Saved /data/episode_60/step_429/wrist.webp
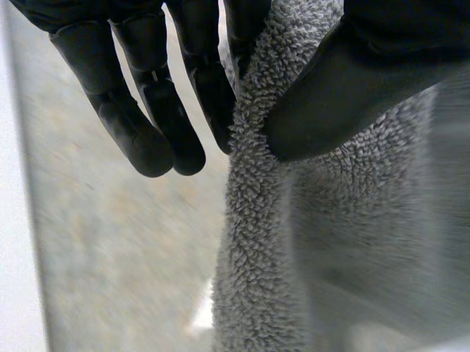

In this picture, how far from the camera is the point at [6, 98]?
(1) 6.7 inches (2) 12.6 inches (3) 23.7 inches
(3) 23.7 inches
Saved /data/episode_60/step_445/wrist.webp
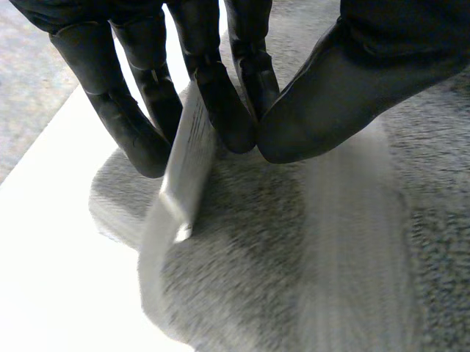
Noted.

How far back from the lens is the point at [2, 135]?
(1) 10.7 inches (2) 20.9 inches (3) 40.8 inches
(2) 20.9 inches
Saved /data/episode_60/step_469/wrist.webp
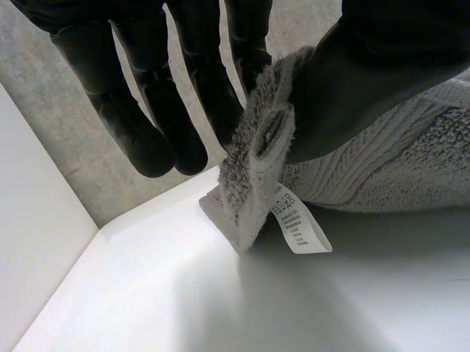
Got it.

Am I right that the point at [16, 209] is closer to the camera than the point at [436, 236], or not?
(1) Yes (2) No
(2) No
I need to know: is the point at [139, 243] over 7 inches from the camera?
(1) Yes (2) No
(1) Yes
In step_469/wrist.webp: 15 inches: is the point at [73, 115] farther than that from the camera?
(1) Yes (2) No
(1) Yes
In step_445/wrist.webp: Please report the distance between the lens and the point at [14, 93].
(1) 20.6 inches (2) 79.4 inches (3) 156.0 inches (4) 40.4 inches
(1) 20.6 inches
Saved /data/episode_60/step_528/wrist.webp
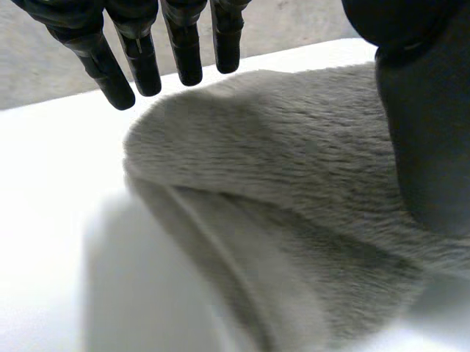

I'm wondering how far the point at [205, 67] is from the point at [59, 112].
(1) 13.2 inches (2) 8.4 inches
(1) 13.2 inches
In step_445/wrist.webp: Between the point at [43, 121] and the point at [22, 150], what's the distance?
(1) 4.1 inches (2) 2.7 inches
(2) 2.7 inches
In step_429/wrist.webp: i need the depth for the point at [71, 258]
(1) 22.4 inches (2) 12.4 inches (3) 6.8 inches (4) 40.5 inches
(1) 22.4 inches
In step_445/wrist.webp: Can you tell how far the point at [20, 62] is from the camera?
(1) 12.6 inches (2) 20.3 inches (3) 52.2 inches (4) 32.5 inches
(2) 20.3 inches
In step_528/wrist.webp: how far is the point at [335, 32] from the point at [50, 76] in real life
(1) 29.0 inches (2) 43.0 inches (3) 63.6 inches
(1) 29.0 inches
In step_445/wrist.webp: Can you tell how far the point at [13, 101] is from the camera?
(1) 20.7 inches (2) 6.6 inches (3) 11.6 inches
(1) 20.7 inches
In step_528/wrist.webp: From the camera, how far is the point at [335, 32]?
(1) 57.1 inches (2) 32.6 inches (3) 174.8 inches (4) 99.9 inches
(2) 32.6 inches
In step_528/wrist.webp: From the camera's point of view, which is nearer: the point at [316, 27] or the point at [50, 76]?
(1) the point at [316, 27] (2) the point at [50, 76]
(2) the point at [50, 76]
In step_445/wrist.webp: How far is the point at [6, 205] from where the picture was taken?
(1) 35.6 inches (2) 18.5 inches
(2) 18.5 inches
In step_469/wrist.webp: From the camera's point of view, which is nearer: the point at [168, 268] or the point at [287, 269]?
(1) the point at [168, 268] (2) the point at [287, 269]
(2) the point at [287, 269]
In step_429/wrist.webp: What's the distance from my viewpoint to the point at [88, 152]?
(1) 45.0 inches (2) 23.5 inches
(2) 23.5 inches
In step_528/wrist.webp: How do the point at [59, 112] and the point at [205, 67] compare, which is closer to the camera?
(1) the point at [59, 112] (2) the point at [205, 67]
(1) the point at [59, 112]
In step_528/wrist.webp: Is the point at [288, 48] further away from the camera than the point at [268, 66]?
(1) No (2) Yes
(2) Yes
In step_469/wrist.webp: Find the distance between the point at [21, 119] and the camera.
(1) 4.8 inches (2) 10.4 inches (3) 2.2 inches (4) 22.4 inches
(4) 22.4 inches
